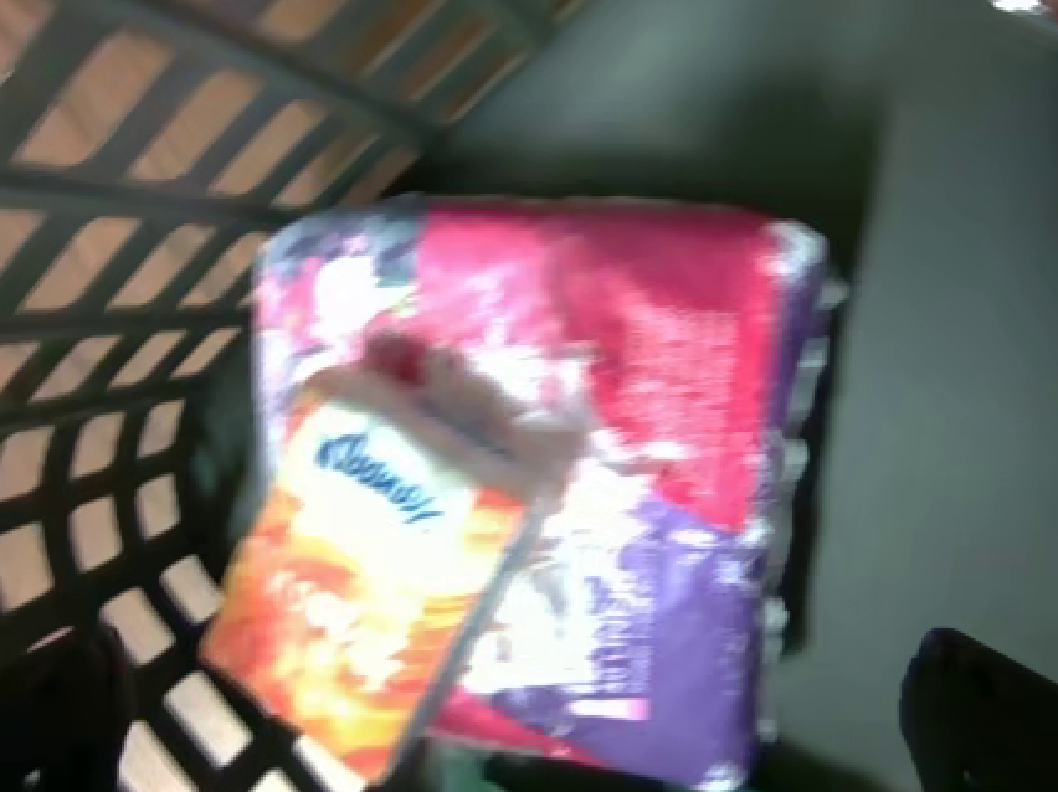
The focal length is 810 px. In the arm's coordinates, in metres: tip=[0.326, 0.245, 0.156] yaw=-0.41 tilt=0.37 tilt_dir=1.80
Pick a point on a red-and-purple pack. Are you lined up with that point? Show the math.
Red-and-purple pack: pixel (654, 413)
Going straight down, the gripper lands at: (592, 487)
Gap right in the picture ≈ 0.013 m
Gap up in the picture ≈ 0.016 m
Picture right, in the arm's axes = (cos(yaw), sin(yaw)) = (cos(-0.41), sin(-0.41)) = (0.917, -0.399)
Picture up, in the arm's axes = (-sin(yaw), cos(yaw)) = (0.399, 0.917)
Move = gap right * picture right + gap up * picture up = 0.013 * (0.917, -0.399) + 0.016 * (0.399, 0.917) = (0.018, 0.009) m
Goal = tip + move = (0.326, 0.245) + (0.018, 0.009) = (0.344, 0.254) m
Distance to move = sqrt(0.018^2 + 0.009^2) = 0.02012 m
Lined up (within 0.02 m)? 0.02012 >= 0.02, so no
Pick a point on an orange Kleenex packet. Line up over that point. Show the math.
Orange Kleenex packet: pixel (371, 572)
Going straight down, the gripper lands at: (592, 487)
Gap right in the picture ≈ -0.042 m
Gap up in the picture ≈ -0.015 m
Picture right, in the arm's axes = (cos(yaw), sin(yaw)) = (cos(-0.41), sin(-0.41)) = (0.917, -0.399)
Picture up, in the arm's axes = (-sin(yaw), cos(yaw)) = (0.399, 0.917)
Move = gap right * picture right + gap up * picture up = -0.042 * (0.917, -0.399) + (-0.015) * (0.399, 0.917) = (-0.044, 0.003) m
Goal = tip + move = (0.326, 0.245) + (-0.044, 0.003) = (0.282, 0.248) m
Distance to move = sqrt((-0.044)^2 + 0.003^2) = 0.044 m
Lined up to begin with (within 0.02 m)? 0.044 >= 0.02, so no
